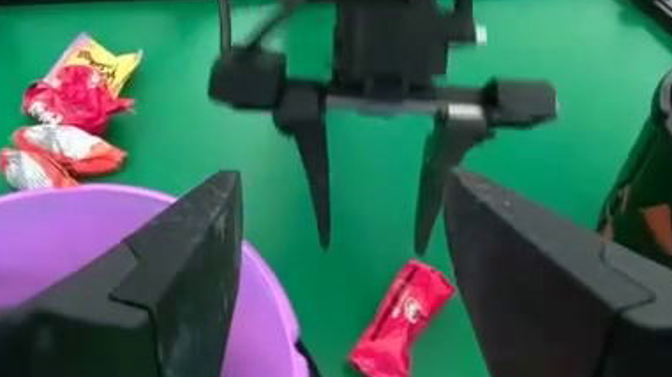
From the wrist cam's point of view, where is the red candy at <403, 319> relative to the gripper's aim, horizontally and vertically? Roughly is fine. If something is missing from the image, reply "n/a".
6 centimetres to the right; 18 centimetres down
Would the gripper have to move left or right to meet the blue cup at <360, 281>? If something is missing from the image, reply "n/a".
n/a
